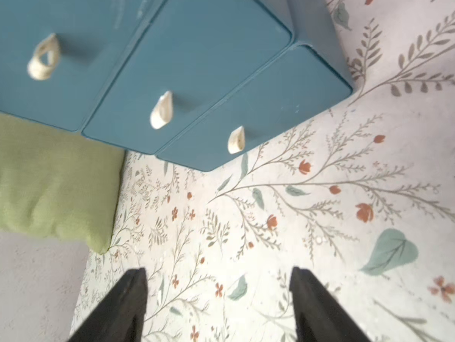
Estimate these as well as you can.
distance from fingertips to the drawer at 211,36 - 117 mm
